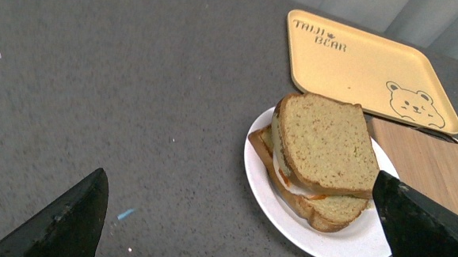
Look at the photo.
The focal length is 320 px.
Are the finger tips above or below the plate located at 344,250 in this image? Above
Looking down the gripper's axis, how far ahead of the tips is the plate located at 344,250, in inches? About 4.9 inches
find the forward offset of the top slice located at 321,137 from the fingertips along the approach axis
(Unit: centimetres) About 19.6 centimetres
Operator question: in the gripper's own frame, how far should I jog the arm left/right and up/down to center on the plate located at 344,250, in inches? Right 4.8 inches, down 7.6 inches
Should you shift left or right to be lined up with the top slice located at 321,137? Right
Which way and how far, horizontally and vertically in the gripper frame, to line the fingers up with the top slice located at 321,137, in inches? Right 4.2 inches, down 4.2 inches
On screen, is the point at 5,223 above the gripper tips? No
